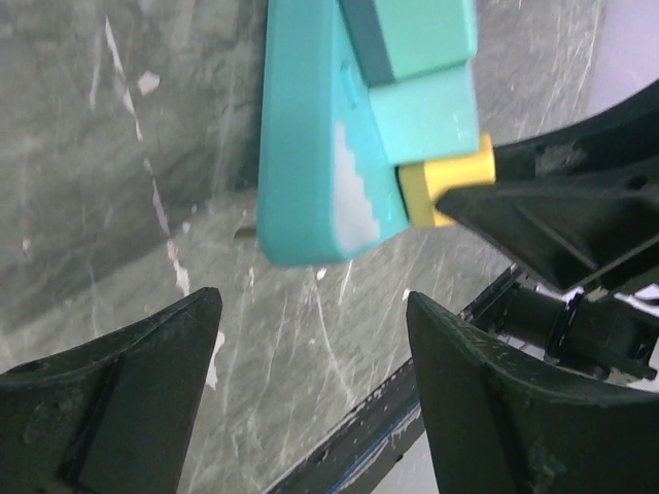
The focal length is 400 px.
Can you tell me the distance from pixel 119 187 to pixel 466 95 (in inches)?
5.59

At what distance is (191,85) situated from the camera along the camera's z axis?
0.164 m

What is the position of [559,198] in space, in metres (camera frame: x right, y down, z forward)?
(0.105, -0.023, 0.181)

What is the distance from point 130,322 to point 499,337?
17.22 inches

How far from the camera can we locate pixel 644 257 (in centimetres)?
18.4

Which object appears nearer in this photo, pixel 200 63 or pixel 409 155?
pixel 200 63

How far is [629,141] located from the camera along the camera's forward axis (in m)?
0.193

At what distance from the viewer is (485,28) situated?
1.013ft

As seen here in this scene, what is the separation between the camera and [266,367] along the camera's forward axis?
23.9cm

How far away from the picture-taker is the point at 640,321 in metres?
0.386

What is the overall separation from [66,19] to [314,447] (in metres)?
0.289

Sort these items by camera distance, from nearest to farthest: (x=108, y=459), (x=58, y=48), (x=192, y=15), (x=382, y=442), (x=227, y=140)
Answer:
(x=108, y=459), (x=58, y=48), (x=192, y=15), (x=227, y=140), (x=382, y=442)

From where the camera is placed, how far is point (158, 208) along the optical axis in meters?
0.168

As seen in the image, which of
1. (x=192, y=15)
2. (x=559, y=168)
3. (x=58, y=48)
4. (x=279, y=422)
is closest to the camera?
(x=58, y=48)

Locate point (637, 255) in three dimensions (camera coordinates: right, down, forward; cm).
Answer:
(14.4, 0.3, 18.5)

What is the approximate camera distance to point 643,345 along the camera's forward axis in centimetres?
37.8

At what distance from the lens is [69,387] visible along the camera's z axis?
6.7cm

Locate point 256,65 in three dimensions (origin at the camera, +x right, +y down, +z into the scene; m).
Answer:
(-0.032, -0.084, 0.182)

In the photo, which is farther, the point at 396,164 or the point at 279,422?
the point at 279,422

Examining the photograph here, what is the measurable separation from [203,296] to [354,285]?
0.156 metres

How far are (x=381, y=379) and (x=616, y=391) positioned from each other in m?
0.292

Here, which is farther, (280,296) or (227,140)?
(280,296)

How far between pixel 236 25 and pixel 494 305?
40.4 cm
